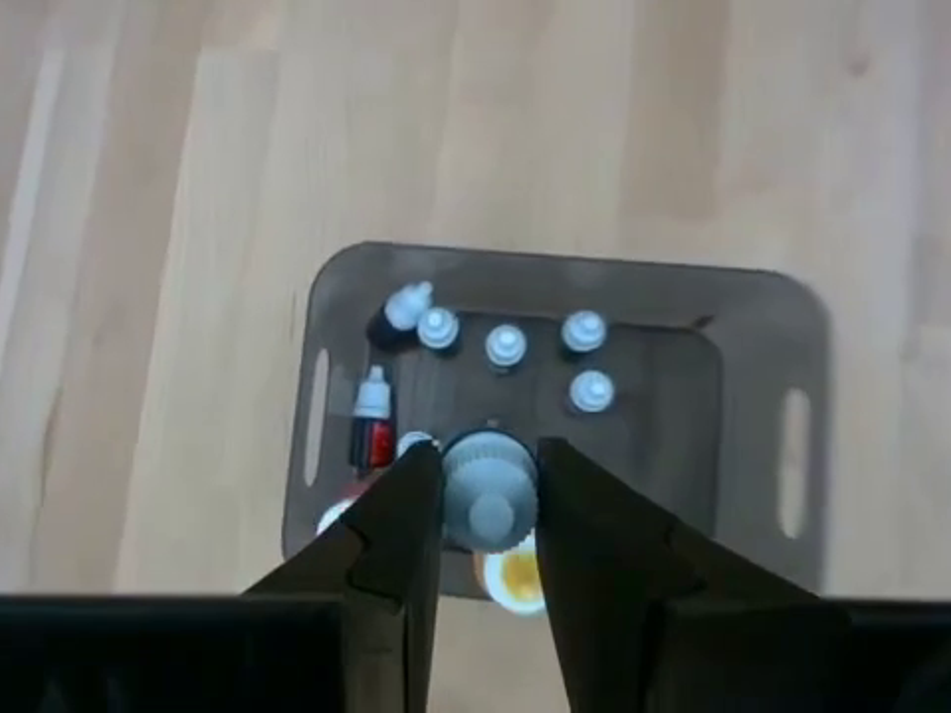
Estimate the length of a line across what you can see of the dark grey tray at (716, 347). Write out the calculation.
Physical size ≈ 26.3 cm
Edge pixels: (297, 397), (827, 429)
Size in the image = sqrt((827 - 297)^2 + (429 - 397)^2) = 531 px
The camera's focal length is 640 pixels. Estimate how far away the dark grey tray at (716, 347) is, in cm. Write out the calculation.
Distance = focal length * physical size / size in the image = 640 * 26.3 / 531 = 31.7 cm
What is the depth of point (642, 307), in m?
0.321
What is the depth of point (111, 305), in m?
0.345
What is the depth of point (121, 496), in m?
0.333
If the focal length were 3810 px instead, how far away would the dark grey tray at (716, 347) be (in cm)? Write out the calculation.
Distance = focal length * physical size / size in the image = 3810 * 26.3 / 531 = 188.7 cm
